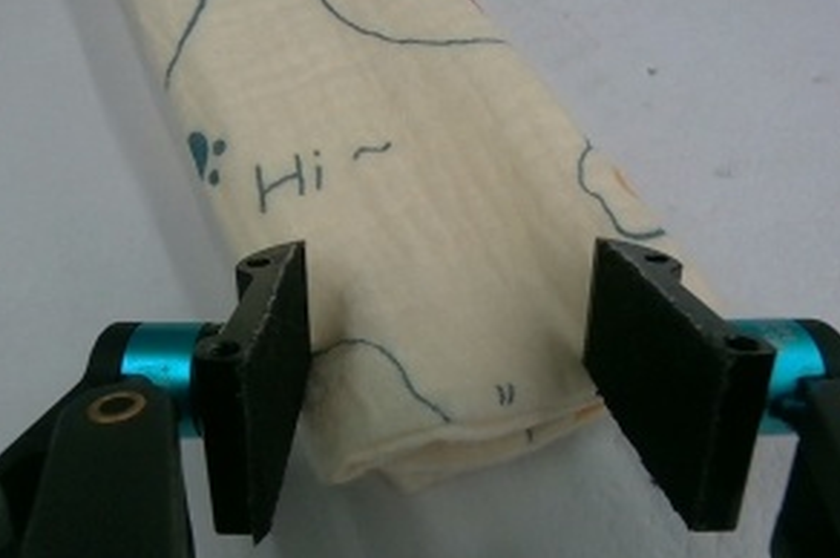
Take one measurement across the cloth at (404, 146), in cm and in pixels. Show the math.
True span ≈ 7.2 cm
Endpoints: (223, 224), (541, 88)
Span in the image = √((541 - 223)² + (224 - 88)²) = 346 px
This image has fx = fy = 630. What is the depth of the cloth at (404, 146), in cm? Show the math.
Depth = focal length · true span / span in the image = 630 · 7.2 / 346 = 13.1 cm
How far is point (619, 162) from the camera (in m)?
0.135
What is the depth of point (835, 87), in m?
0.141
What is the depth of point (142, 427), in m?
0.061
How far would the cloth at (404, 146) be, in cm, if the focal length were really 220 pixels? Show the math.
Depth = focal length · true span / span in the image = 220 · 7.2 / 346 = 4.6 cm
